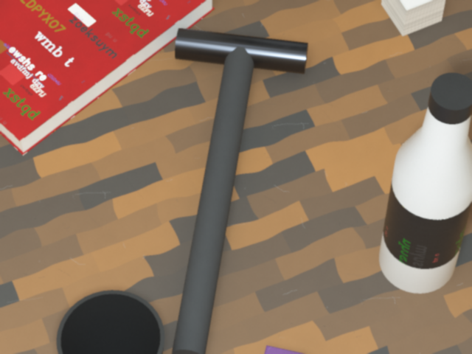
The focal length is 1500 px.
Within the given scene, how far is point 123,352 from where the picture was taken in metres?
1.113

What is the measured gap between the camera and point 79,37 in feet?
4.135

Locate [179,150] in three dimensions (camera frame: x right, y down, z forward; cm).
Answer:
(-4.6, -2.2, 122.8)

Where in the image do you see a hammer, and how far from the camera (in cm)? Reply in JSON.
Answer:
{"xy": [221, 162], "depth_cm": 119.2}

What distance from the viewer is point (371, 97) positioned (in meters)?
1.255

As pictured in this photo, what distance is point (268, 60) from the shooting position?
49.24 inches

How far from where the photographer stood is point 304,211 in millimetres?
1198

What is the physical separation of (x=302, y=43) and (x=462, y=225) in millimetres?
248

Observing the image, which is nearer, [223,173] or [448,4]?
[223,173]

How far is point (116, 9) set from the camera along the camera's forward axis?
1.276 m

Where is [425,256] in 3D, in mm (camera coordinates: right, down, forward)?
(141, 59, 1108)

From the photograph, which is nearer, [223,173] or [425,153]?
[425,153]

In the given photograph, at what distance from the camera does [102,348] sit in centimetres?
110.3

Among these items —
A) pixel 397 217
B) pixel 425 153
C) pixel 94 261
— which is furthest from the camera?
pixel 94 261

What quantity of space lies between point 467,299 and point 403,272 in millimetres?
59

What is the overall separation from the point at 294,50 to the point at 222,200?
156 millimetres

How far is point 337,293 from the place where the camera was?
1159 mm

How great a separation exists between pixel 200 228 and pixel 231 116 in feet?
0.351
